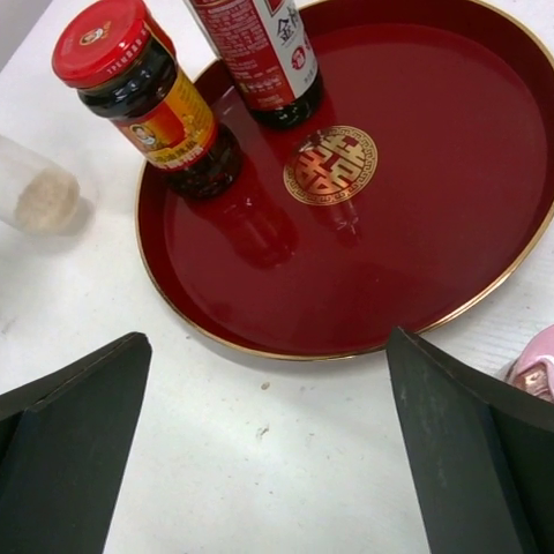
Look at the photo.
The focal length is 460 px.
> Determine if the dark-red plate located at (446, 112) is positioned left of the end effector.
no
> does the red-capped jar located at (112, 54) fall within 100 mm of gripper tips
no
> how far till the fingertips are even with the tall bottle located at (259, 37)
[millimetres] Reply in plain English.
Roughly 218 mm.
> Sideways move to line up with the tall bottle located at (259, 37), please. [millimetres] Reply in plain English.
Something like 8 mm left.
